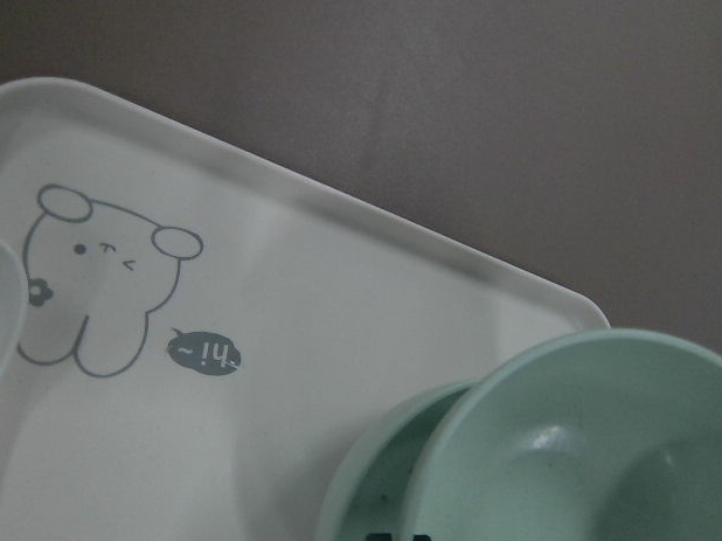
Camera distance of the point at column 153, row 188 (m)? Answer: The point at column 153, row 188 sits 0.211 meters from the camera.
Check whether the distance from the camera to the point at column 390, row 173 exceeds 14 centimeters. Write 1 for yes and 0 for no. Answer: 1
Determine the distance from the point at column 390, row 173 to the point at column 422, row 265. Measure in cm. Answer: The actual distance between the point at column 390, row 173 and the point at column 422, row 265 is close to 4.6 centimeters.
